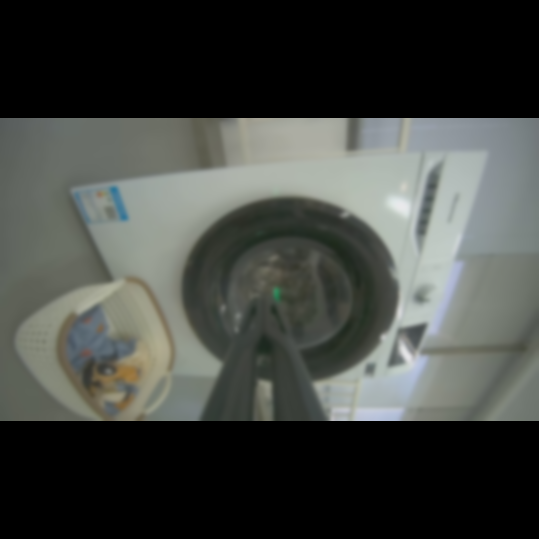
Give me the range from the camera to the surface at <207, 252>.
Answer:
40.0 centimeters
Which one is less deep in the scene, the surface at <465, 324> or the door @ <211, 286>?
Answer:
the door @ <211, 286>
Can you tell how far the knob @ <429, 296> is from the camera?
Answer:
43.2 centimeters
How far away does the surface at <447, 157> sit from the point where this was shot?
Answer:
31.0 centimeters
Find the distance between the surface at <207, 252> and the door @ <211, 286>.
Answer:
7.8 centimeters
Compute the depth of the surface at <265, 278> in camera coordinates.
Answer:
49.3 centimeters
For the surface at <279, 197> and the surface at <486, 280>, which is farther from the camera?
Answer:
the surface at <486, 280>
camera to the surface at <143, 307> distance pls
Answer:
48.4 centimeters
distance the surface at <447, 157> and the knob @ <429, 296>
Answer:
27.0 centimeters
